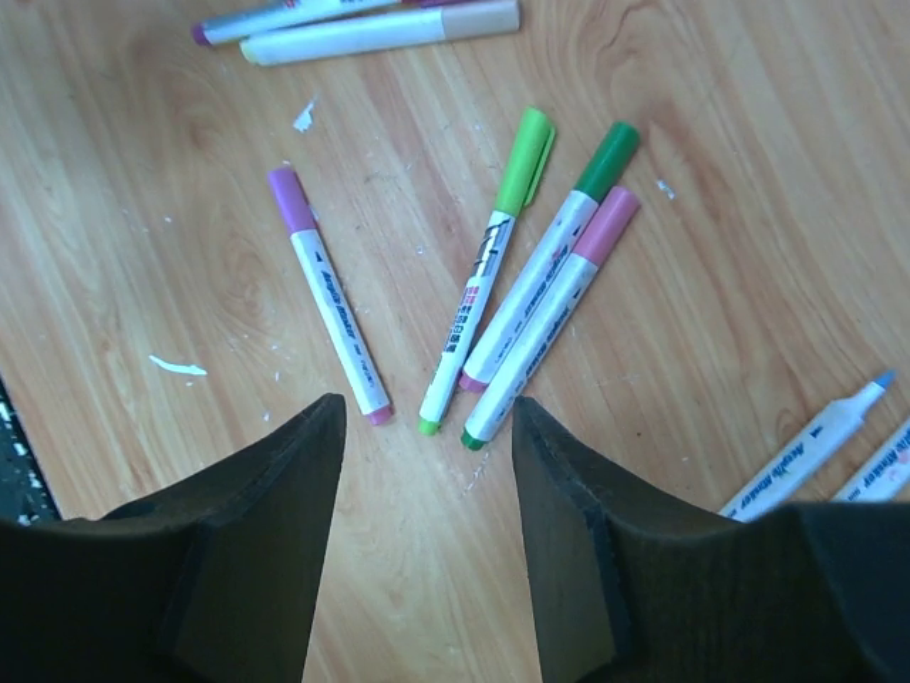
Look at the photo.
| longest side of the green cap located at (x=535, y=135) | 0.040 m |
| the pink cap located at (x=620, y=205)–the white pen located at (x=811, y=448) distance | 0.116 m |
